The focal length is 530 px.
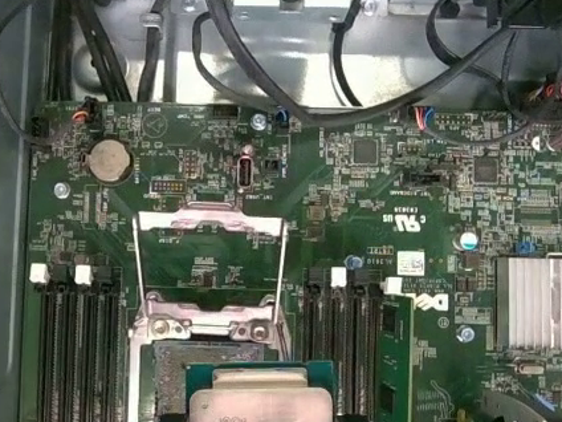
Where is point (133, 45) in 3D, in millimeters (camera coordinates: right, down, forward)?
(-78, -87, 274)

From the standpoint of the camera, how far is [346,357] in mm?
247

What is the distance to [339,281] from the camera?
0.772ft

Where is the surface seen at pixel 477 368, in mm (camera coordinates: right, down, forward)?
(92, 74, 254)

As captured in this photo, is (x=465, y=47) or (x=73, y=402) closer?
(x=73, y=402)

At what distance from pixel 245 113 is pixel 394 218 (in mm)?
87

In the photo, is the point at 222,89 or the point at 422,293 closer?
the point at 222,89

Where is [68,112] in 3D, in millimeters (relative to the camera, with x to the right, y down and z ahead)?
(-104, -49, 251)

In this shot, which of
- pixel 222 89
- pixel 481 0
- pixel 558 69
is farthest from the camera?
pixel 481 0

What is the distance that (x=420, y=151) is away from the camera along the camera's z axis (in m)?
0.262

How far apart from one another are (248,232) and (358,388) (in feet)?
0.291

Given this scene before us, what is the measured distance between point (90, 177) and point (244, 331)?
0.104 meters

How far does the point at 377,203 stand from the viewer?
0.845ft

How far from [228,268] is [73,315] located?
76 mm

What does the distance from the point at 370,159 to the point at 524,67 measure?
0.317ft

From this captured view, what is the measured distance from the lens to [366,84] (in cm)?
27.7

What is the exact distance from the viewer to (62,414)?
234mm

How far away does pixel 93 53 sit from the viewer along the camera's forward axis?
26.2 centimetres

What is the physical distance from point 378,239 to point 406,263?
0.057ft

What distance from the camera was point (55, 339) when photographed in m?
0.239

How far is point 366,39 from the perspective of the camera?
280 mm

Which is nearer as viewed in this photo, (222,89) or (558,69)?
(222,89)

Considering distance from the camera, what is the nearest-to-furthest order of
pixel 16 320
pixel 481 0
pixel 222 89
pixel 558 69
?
1. pixel 222 89
2. pixel 16 320
3. pixel 558 69
4. pixel 481 0
